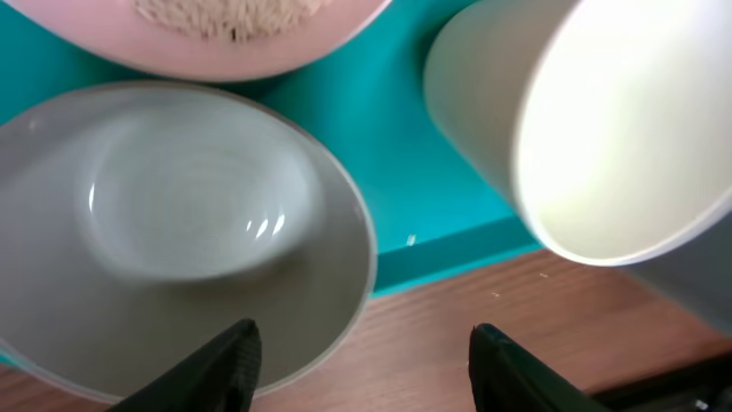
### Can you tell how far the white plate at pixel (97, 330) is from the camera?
5.4 inches.

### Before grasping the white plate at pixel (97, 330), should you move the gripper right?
No.

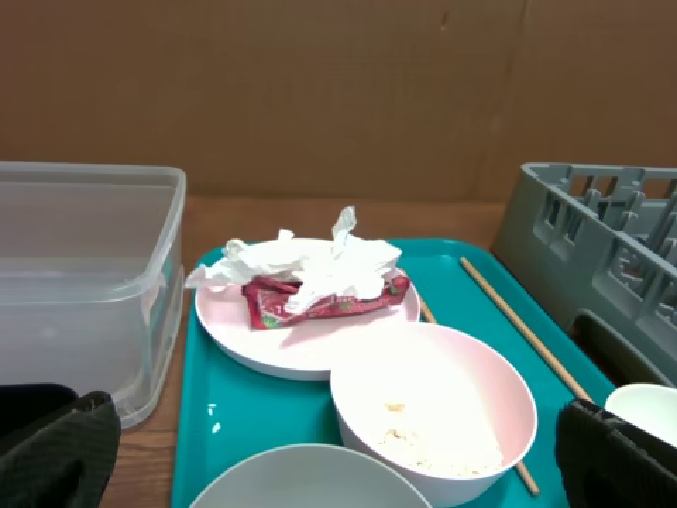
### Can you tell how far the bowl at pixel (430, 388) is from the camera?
12.6 inches.

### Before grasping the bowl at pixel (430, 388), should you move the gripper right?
Yes.

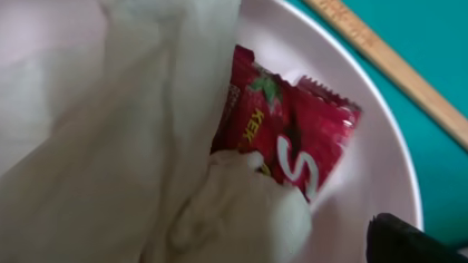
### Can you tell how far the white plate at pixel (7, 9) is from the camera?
3.8 inches.

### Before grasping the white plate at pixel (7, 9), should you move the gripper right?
No.

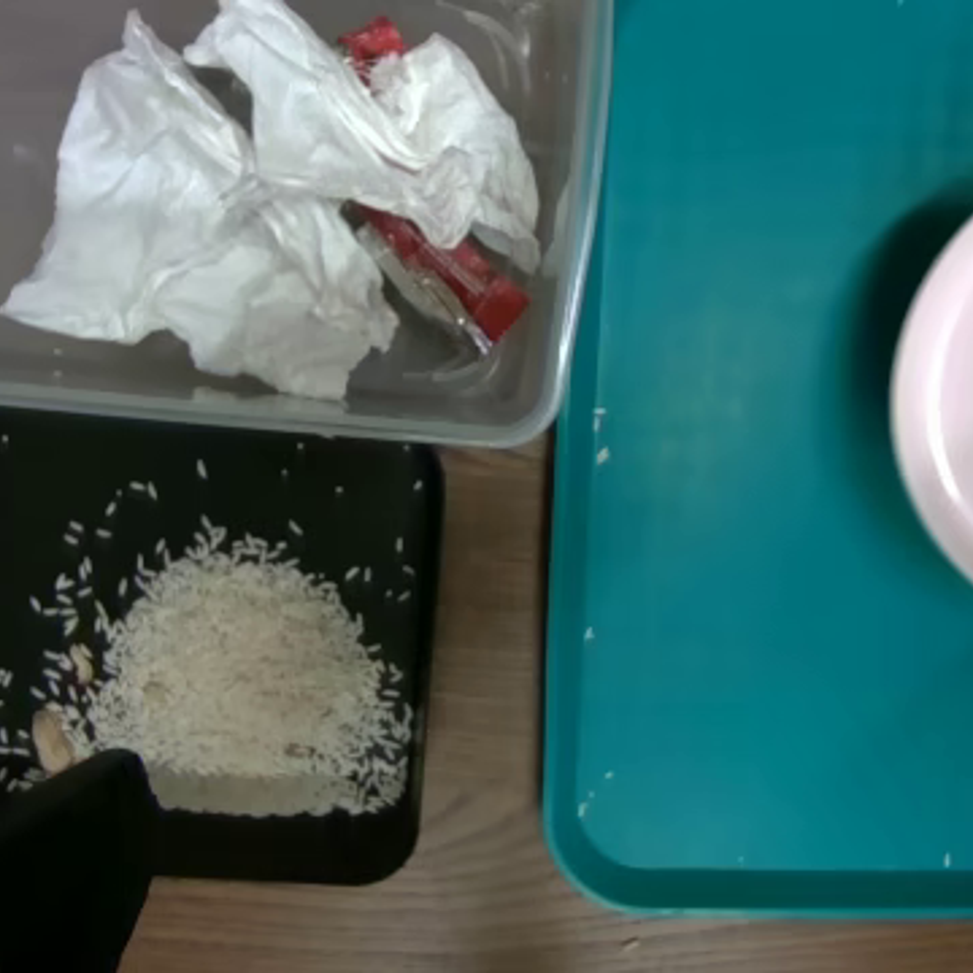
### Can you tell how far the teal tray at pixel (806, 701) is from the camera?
15.5 inches.

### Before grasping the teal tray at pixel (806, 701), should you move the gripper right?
Yes.

